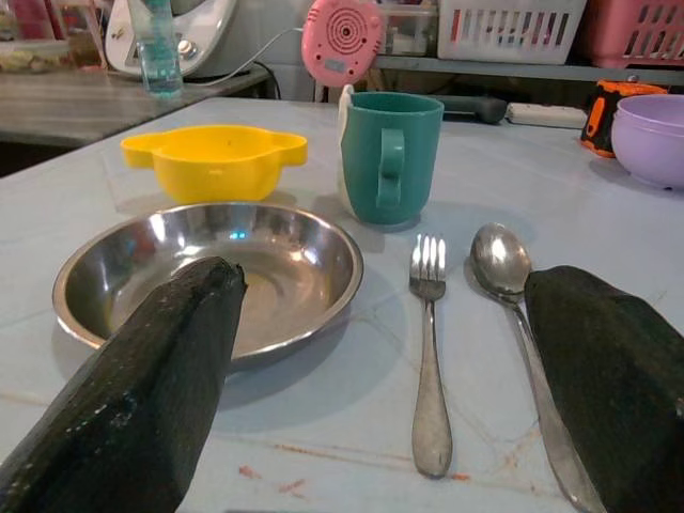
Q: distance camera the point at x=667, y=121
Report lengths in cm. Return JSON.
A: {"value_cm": 50.1}
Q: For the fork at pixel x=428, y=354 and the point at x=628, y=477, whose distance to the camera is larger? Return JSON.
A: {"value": "fork at pixel x=428, y=354"}
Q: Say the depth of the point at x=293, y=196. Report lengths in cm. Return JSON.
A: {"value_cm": 39.1}
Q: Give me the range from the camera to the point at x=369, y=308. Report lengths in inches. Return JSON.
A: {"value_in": 9.8}
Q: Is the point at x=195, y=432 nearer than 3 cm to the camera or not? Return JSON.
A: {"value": false}
